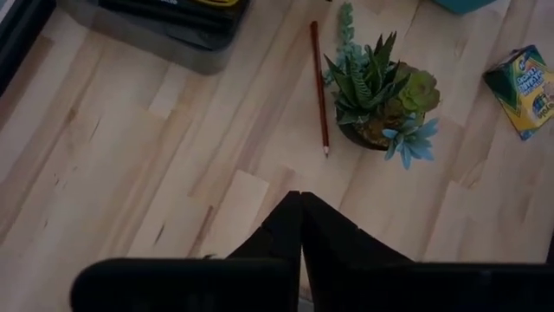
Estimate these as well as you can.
Camera frame question: should the TCP go up or down to point at the potted plant near column 387, row 94? Use a full sentence.
To be aimed dead at the potted plant near column 387, row 94, I should move in my camera view up.
My fingers need to get to the red pencil. Left or right, up or down, forward or back, by how much each? Round it. Use a full sentence.
To land the fingertips on the red pencil, translate the gripper 3 cm to the right, 10 cm up and 30 cm forward.
Report the distance the potted plant near column 387, row 94 lies ahead of the fingertips along the gripper's heading. Round it. Use a full sentence.
In the gripper's forward direction, the gap from the tips to the potted plant near column 387, row 94 measures 17 cm.
